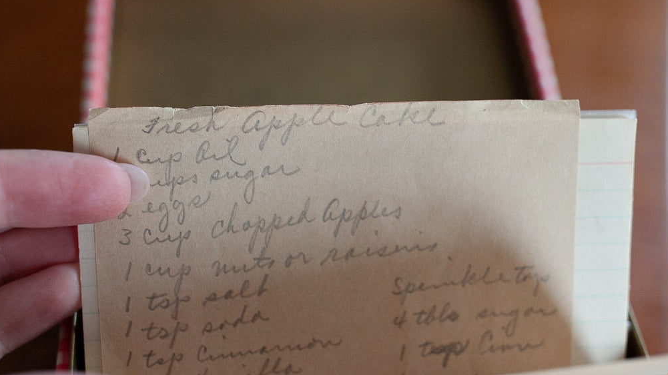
What distance is the open box lid from the camera at? I need it in metres. Along the camera's viewing axis, the open box lid is 0.280 m out.
Quick check: how far is the handwritten recipe card at (333, 248) from the open box lid at (311, 10)? I need it in metres. A straight line from the handwritten recipe card at (333, 248) to the open box lid at (311, 10) would be 0.108 m long.
0.4 m: is the handwritten recipe card at (333, 248) farther than that from the camera? No
Could you estimate how far the spot at pixel (513, 171) is from the camera? I need it in metres. The spot at pixel (513, 171) has a depth from the camera of 0.201 m.
Please compute the straight-line distance between the spot at pixel (510, 119) and the spot at pixel (172, 366). I need it in metres. As the crow flies, the spot at pixel (510, 119) to the spot at pixel (172, 366) is 0.093 m.
What is the depth value of the spot at pixel (507, 180)? I need it in metres. In this image, the depth of the spot at pixel (507, 180) is roughly 0.202 m.
depth of the spot at pixel (510, 119)
I need it in metres. The estimated depth of the spot at pixel (510, 119) from the camera is 0.199 m.
i need the depth for the spot at pixel (172, 366)
I need it in metres. The camera sees the spot at pixel (172, 366) at a depth of 0.200 m.
